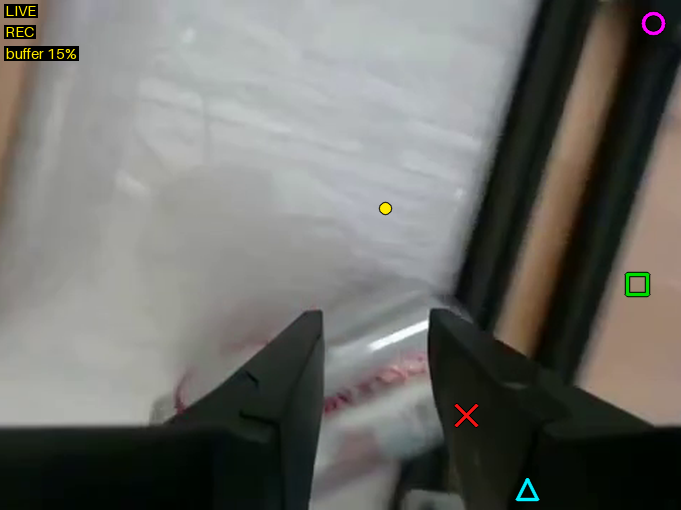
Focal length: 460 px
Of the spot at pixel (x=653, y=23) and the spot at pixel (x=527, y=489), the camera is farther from the spot at pixel (x=653, y=23).
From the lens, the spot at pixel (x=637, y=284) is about 10 inches away.
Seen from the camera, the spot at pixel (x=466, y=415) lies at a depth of 3 inches.
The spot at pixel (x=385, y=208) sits 9 inches from the camera.
